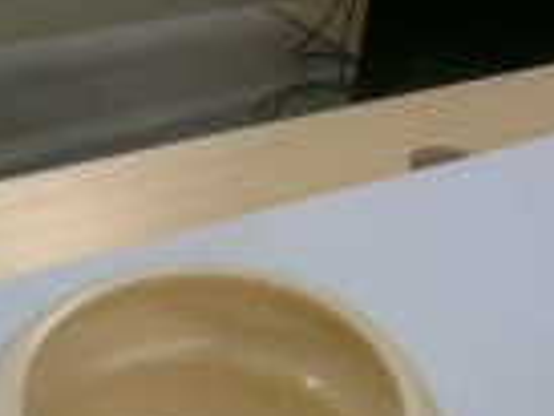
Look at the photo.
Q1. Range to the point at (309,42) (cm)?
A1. Around 214.4 cm.

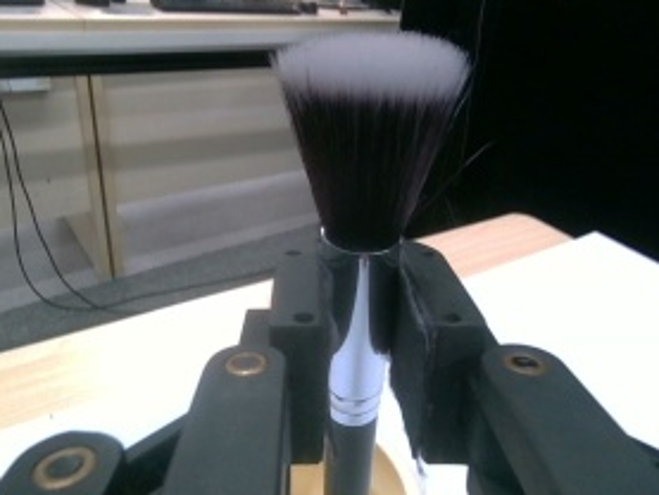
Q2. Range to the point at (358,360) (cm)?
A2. Around 9.8 cm.

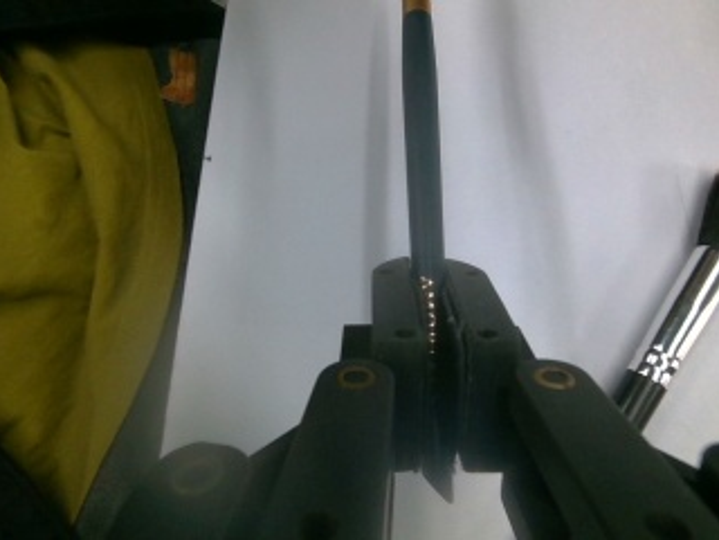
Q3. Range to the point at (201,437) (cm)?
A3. Around 16.6 cm.

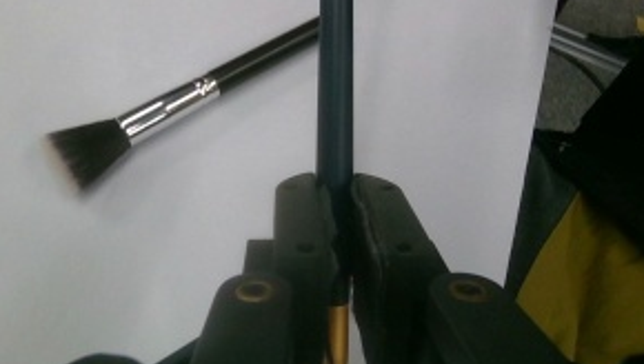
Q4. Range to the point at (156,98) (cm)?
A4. Around 20.1 cm.

